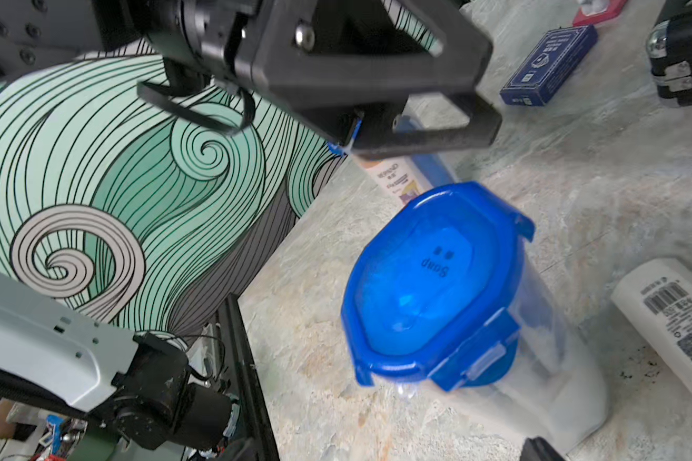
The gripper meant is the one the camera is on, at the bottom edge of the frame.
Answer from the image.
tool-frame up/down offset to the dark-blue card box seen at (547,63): Up: 9.0 cm
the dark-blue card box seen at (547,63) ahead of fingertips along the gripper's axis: 37.2 cm
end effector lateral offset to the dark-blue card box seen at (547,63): Right: 18.0 cm
